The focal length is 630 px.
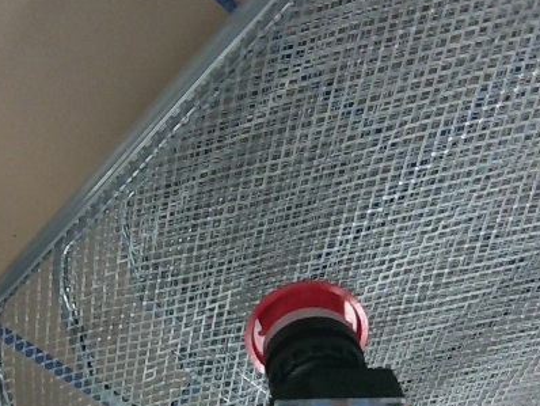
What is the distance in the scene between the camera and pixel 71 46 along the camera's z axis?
1.057 ft

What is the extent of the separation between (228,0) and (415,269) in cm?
16.5

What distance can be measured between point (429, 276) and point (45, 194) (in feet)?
0.720

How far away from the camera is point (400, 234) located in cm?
23.2

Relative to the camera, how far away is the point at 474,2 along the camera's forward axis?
211 millimetres

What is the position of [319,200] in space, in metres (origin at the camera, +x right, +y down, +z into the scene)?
(0.018, -0.001, 0.230)

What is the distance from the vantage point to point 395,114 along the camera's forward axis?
0.221m

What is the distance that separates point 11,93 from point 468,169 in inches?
9.18

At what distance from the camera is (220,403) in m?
0.258

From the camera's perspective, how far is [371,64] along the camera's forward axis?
217 millimetres

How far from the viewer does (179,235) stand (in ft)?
0.769

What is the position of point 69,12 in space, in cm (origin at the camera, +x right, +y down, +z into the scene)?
(-9.8, -9.3, 31.6)

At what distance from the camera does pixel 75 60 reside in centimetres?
32.5

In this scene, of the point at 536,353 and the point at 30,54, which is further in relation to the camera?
the point at 30,54

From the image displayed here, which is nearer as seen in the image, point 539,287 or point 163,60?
point 539,287

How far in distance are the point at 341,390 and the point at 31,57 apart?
0.241 meters

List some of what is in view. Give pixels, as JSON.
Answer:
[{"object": "grey wire shelf", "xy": [510, 197]}]

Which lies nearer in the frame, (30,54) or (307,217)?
(307,217)
